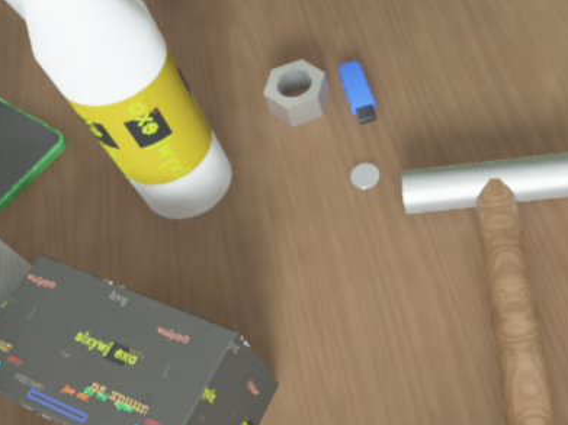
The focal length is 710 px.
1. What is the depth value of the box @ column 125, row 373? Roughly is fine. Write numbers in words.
Thirty-four centimetres
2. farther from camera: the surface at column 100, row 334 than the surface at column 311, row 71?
No
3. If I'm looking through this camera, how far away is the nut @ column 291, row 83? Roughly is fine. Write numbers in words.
Fifty-one centimetres
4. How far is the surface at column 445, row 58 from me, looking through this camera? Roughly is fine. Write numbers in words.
Fifty centimetres
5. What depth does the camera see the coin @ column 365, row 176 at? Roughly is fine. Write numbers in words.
Forty-six centimetres
